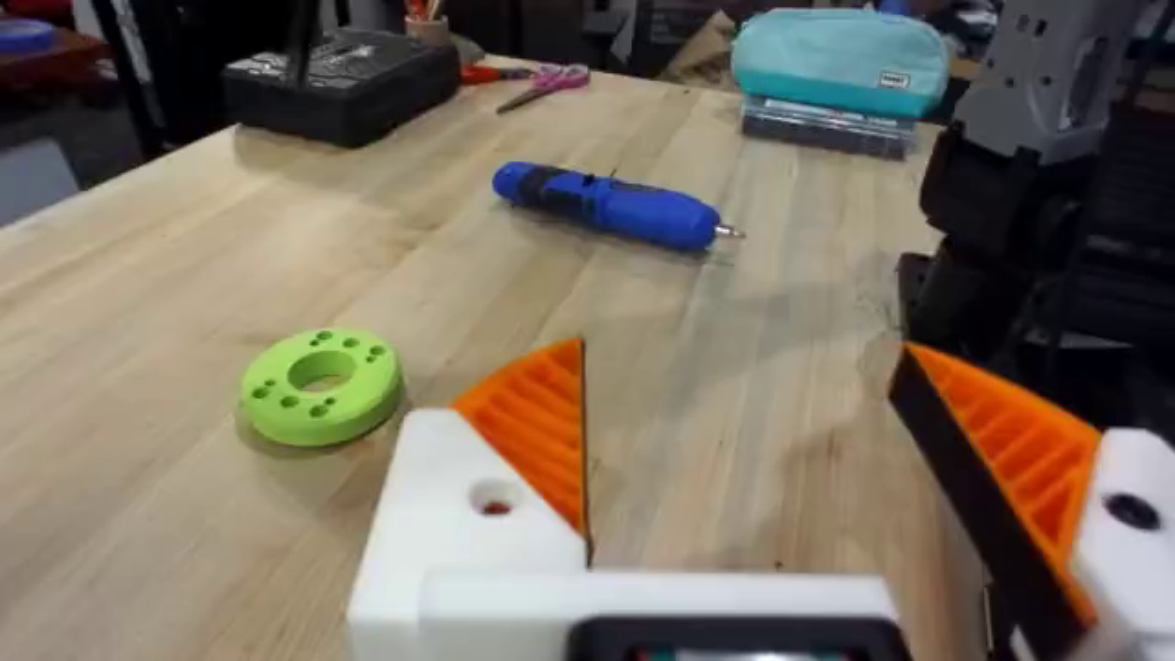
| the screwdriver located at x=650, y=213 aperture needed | 4.3 centimeters. |
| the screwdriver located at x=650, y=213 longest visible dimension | 22.8 centimeters. |
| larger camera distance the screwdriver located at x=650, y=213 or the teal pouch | The teal pouch. |
